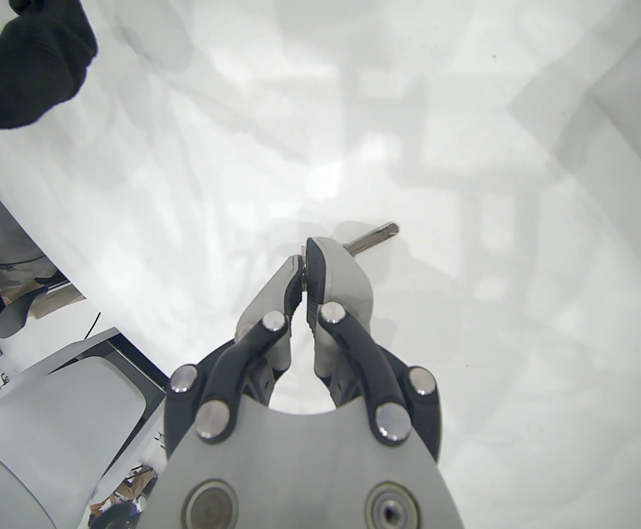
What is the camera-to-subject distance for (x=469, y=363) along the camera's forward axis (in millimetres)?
137

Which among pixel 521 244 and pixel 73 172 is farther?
pixel 73 172

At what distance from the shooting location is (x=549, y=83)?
7.6 centimetres

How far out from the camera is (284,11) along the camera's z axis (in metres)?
0.092

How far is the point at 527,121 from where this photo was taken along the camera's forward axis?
0.083 metres

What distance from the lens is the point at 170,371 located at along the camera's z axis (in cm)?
27.6

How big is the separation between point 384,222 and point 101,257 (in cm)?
25.5

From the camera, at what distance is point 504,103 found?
0.272 ft

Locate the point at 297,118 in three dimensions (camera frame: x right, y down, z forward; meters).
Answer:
(-0.007, -0.063, 0.110)

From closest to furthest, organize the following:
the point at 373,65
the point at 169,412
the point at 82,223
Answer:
the point at 169,412, the point at 373,65, the point at 82,223

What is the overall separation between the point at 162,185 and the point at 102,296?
186 mm

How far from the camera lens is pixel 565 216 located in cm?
9.1

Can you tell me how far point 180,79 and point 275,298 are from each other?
0.402 ft

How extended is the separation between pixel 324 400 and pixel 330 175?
7.19 inches

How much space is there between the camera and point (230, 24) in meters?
0.101

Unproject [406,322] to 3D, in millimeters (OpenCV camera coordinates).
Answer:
(55, 41, 139)

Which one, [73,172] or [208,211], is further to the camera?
[73,172]

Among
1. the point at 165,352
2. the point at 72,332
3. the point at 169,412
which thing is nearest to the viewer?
the point at 169,412

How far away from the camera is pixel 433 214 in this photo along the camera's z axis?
109 millimetres

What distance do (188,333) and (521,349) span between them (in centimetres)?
25.4

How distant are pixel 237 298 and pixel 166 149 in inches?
4.25

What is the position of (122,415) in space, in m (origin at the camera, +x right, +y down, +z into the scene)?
(-0.312, 0.267, 0.368)

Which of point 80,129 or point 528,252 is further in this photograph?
point 80,129
